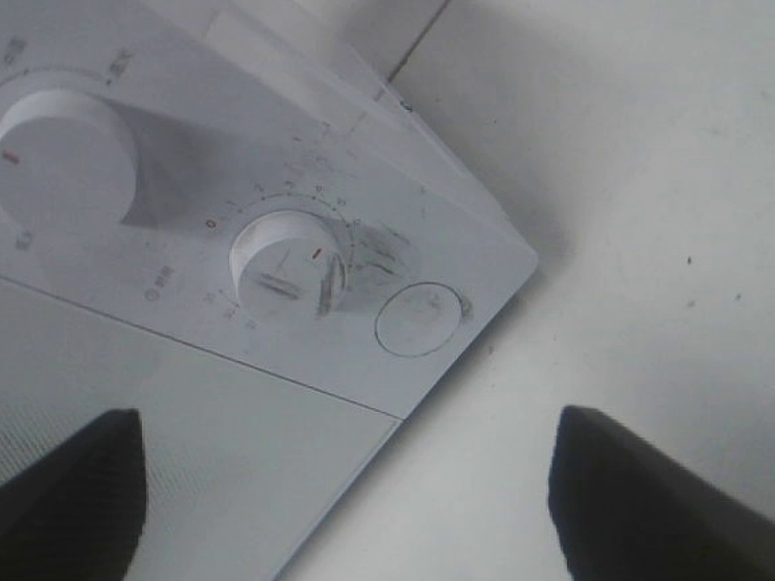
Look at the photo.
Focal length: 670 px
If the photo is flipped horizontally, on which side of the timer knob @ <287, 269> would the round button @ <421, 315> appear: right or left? left
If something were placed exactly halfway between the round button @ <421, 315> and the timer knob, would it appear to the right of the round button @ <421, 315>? no
